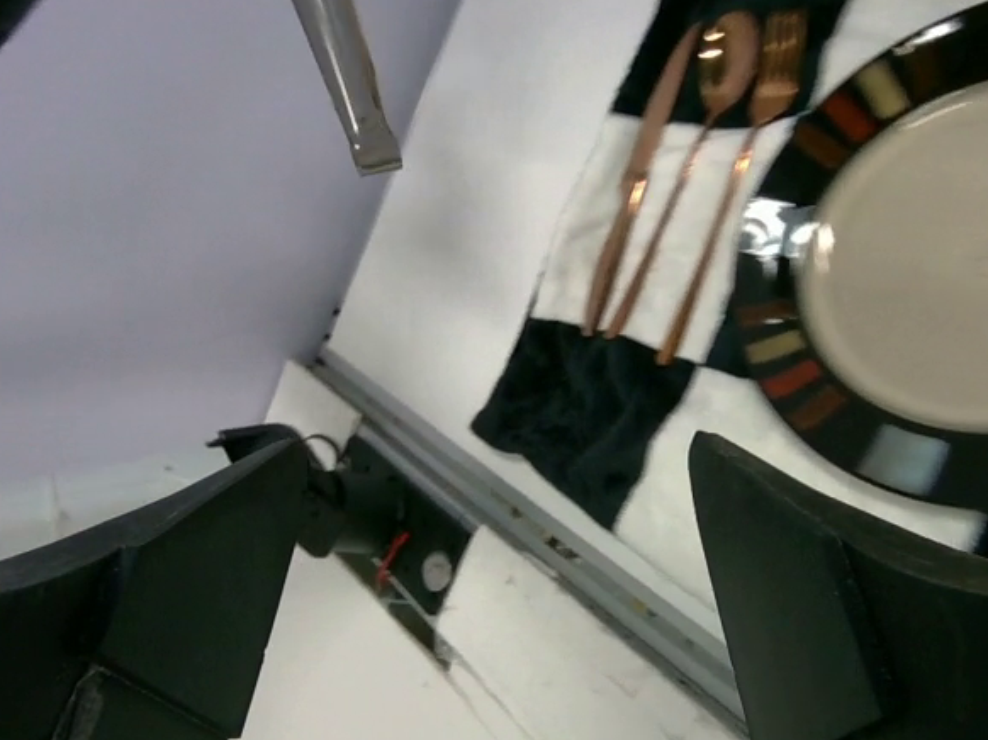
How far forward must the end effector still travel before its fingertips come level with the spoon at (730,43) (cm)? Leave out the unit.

31.8

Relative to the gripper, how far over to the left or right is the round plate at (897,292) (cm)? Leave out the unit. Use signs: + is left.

-18.0

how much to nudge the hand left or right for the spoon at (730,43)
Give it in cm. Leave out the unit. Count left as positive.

-13.1

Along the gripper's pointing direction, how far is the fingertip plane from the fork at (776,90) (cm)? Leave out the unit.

28.7

